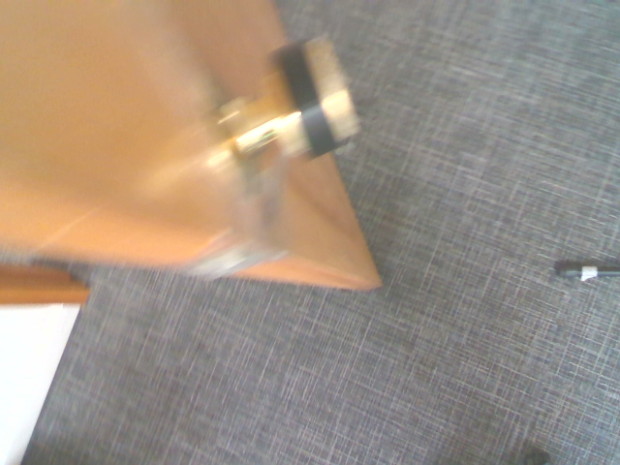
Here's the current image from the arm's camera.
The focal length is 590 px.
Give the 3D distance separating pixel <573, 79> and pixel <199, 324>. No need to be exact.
The vector from pixel <573, 79> to pixel <199, 324> has a length of 90 cm.
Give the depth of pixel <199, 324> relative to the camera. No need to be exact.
Pixel <199, 324> sits 123 cm from the camera.
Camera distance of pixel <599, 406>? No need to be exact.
Relative to the camera, pixel <599, 406> sits at a depth of 109 cm.
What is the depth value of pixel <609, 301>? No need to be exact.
The camera is separated from pixel <609, 301> by 111 cm.
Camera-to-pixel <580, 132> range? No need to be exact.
The distance between the lens and pixel <580, 132> is 116 cm.
